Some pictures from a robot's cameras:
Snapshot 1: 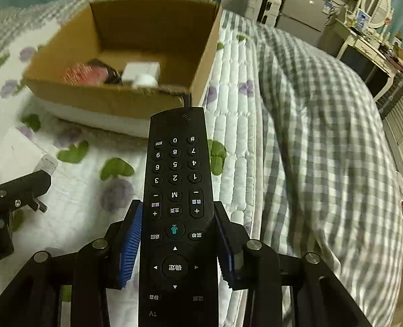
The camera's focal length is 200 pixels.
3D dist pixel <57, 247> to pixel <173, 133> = 19 centimetres
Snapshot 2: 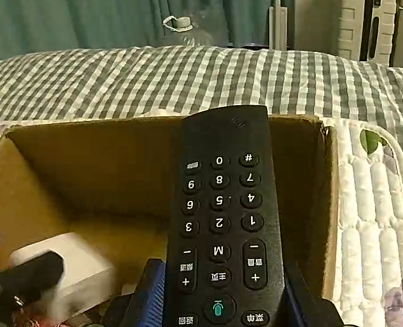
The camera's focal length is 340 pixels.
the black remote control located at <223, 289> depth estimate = 10 centimetres
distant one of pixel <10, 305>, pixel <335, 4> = pixel <335, 4>
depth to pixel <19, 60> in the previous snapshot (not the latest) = 25 centimetres
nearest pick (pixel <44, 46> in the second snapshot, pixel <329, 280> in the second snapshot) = pixel <329, 280> in the second snapshot
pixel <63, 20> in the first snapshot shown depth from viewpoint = 33 centimetres
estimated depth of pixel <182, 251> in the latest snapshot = 12 centimetres
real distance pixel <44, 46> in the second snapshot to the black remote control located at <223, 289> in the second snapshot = 145 centimetres
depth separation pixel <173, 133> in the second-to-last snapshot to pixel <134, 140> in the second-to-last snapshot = 13 centimetres
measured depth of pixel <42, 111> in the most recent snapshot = 41 centimetres
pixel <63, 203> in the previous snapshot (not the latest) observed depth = 20 centimetres
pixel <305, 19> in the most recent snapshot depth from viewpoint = 186 centimetres
